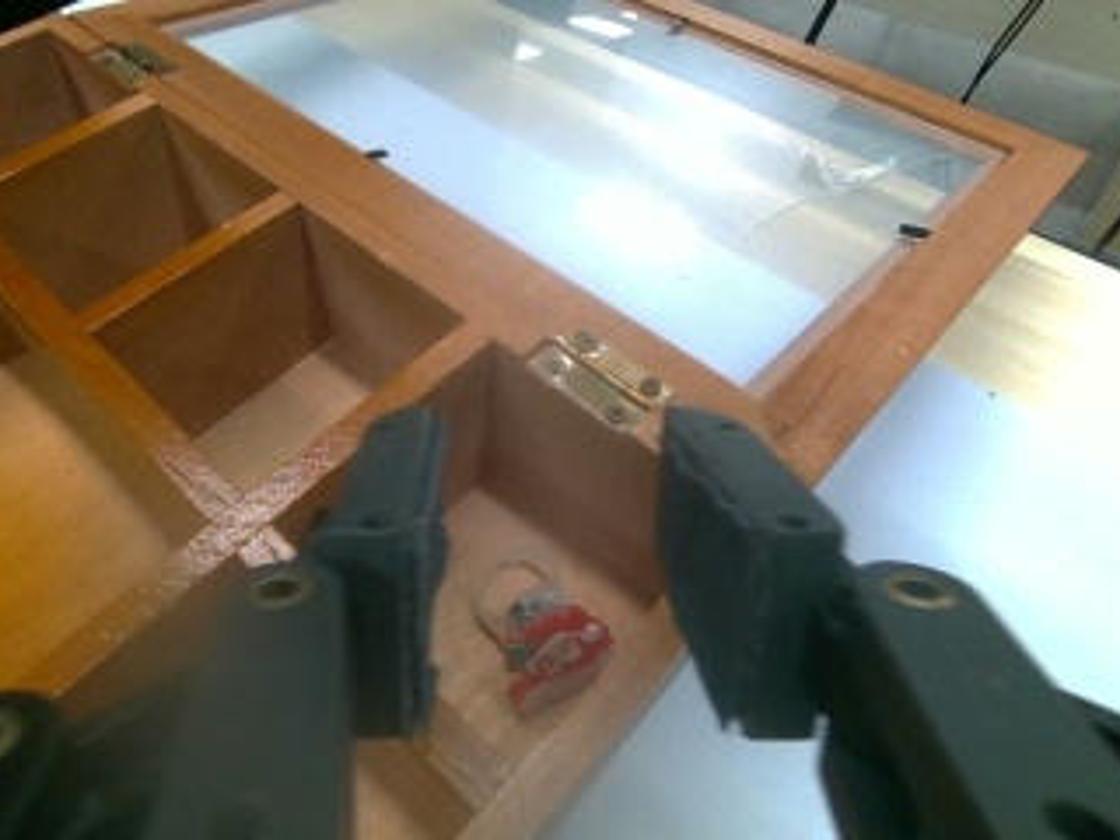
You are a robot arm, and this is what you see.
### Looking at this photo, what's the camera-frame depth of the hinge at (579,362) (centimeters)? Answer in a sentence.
From the lens, the hinge at (579,362) is about 14.9 centimeters away.

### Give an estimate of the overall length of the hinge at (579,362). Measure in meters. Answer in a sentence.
Physically, the hinge at (579,362) is about 0.024 meters in length.

